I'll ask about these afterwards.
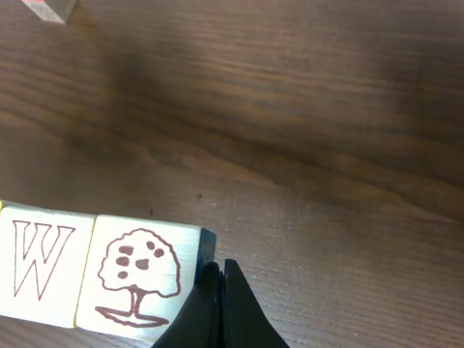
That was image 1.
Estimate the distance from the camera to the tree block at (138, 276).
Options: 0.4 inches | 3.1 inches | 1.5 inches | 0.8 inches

3.1 inches

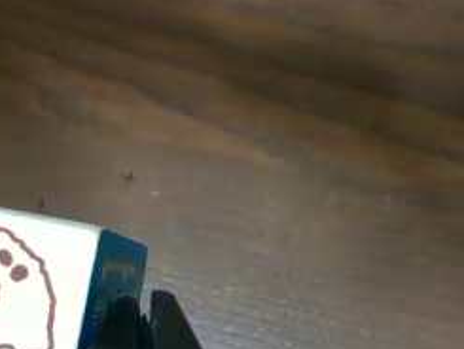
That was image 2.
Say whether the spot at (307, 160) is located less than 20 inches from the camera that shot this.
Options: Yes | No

Yes

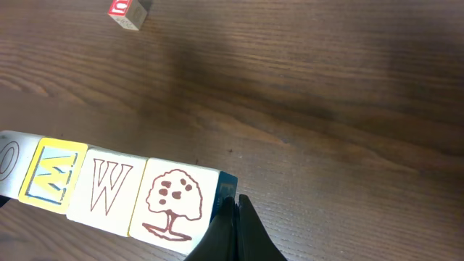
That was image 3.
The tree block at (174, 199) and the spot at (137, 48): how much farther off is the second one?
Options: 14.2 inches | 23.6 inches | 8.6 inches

8.6 inches

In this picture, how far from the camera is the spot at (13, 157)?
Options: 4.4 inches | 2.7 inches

4.4 inches

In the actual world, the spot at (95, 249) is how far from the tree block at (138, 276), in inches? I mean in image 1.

0.6 inches

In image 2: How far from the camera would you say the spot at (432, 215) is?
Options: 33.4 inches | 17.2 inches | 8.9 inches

8.9 inches

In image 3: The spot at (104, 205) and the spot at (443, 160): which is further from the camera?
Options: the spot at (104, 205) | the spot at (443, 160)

the spot at (443, 160)

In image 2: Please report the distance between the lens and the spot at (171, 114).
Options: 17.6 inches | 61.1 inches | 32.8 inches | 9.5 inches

9.5 inches

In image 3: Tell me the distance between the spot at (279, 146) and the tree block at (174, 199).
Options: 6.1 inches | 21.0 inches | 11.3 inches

6.1 inches

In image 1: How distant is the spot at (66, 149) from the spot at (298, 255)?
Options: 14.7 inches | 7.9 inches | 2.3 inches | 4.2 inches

7.9 inches

